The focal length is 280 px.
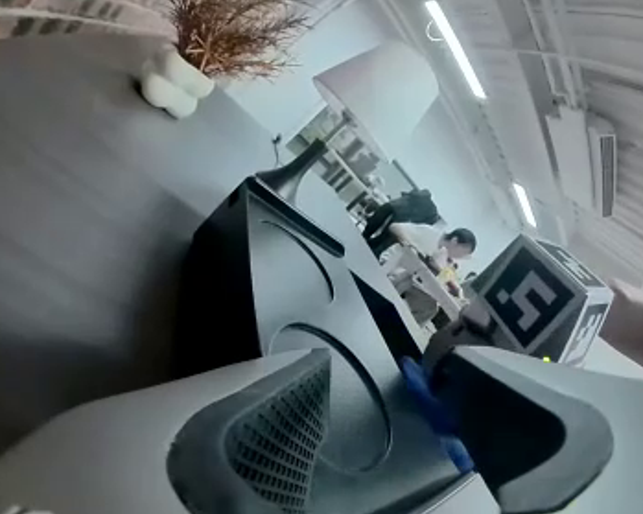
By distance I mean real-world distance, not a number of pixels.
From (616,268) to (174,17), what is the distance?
16.619ft

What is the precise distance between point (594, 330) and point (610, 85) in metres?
2.692

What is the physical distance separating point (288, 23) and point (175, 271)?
0.348 m

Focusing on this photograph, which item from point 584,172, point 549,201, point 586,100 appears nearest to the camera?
point 586,100

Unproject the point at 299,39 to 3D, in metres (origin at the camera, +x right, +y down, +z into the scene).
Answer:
(-0.368, -2.500, 2.681)

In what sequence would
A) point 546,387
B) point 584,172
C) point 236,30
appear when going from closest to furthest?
point 546,387 → point 236,30 → point 584,172

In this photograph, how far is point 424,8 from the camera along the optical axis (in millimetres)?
2148

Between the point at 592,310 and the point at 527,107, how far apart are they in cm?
306.2

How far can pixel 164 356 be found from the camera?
0.552 ft

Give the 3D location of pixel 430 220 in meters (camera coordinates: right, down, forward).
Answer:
(0.960, -0.312, 2.328)

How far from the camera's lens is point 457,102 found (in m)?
2.856

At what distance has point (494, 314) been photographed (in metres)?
0.174

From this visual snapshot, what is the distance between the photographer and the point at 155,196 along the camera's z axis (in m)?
0.254

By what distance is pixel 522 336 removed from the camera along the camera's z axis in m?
0.151

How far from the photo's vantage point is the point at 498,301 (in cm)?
17.2

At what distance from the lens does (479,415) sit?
0.288ft

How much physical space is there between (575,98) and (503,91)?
99.6 cm

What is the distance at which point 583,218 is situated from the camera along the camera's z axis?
288.6cm

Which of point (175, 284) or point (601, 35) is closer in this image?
point (175, 284)

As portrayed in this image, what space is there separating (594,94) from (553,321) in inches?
112.75

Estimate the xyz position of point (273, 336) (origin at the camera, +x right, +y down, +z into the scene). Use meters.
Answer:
(-0.024, 0.039, 0.140)

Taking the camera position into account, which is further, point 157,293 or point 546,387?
point 157,293

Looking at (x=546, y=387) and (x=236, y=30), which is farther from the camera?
(x=236, y=30)
